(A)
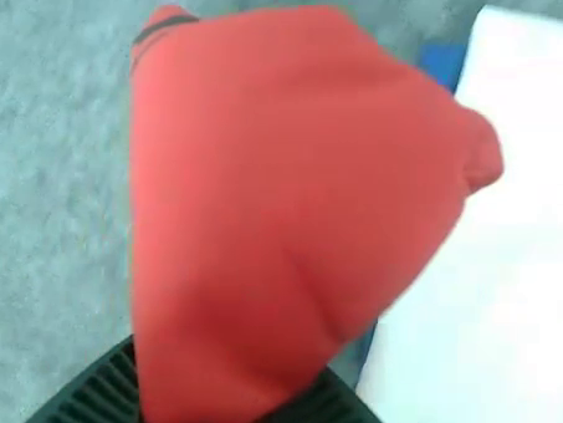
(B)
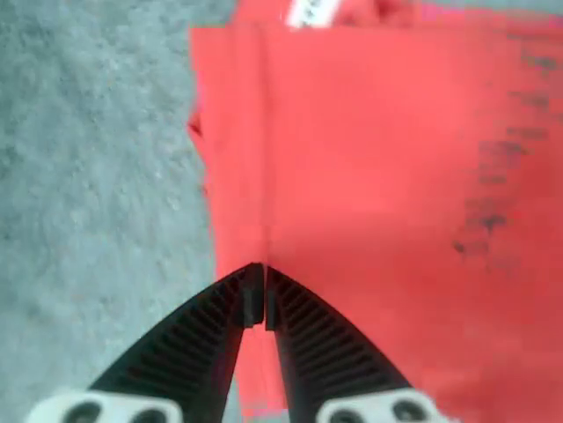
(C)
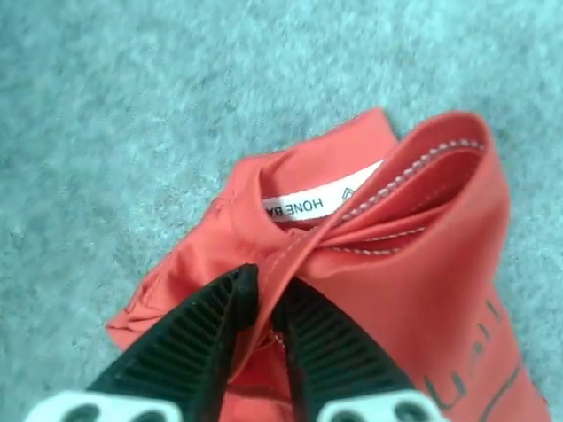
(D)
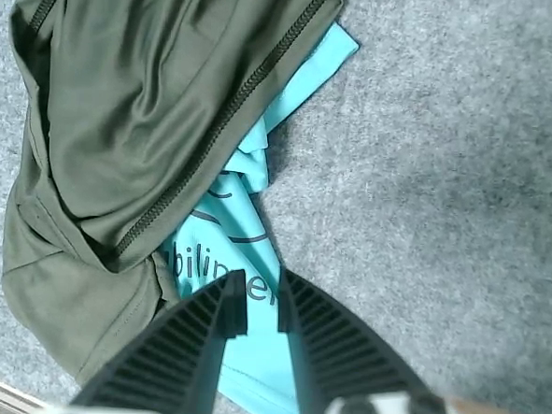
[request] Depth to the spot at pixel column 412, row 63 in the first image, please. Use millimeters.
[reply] I'd say 262 millimetres.
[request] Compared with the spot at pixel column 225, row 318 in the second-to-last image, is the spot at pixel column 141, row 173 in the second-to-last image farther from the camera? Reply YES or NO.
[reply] YES
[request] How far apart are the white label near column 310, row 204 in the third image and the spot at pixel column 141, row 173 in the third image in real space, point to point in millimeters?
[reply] About 62 millimetres.
